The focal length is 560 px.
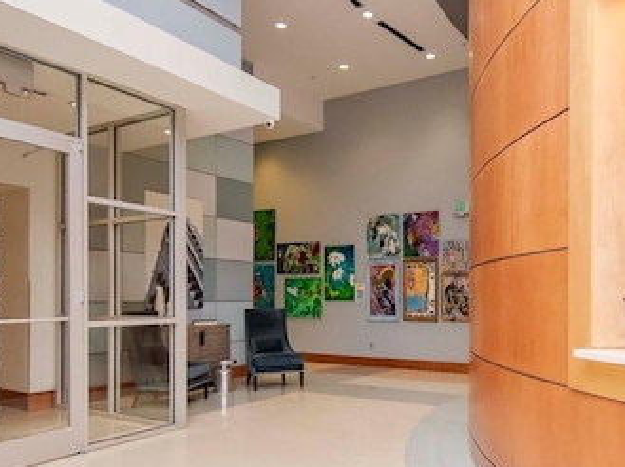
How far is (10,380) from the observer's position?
5.04 meters

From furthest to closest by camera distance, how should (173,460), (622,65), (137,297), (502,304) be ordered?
(137,297), (173,460), (502,304), (622,65)

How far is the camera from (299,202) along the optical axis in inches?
482

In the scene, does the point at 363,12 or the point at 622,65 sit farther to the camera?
the point at 363,12

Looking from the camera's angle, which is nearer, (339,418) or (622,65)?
(622,65)

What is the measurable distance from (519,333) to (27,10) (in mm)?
3986

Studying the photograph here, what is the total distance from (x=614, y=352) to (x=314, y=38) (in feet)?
26.5

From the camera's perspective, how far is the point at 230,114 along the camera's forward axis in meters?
6.59

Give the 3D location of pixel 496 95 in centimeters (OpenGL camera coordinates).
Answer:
(131, 95, -390)

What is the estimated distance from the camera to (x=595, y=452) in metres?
2.38

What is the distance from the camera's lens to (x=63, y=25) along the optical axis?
4604 mm

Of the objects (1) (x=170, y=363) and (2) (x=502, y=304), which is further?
(1) (x=170, y=363)

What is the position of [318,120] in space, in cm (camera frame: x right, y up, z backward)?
(21, 225, -1193)

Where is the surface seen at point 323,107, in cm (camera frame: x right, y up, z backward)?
(33, 255, -1209)

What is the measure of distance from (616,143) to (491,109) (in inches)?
58.1

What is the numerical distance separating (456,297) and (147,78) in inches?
250

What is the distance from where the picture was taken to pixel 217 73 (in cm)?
595

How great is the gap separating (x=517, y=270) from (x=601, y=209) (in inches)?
32.4

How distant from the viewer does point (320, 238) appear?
11.8m

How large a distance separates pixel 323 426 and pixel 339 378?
11.6 feet

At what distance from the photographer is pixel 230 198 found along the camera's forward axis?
30.7 feet

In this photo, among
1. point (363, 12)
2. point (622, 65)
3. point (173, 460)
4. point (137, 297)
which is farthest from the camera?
point (363, 12)

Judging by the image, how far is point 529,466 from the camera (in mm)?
2954
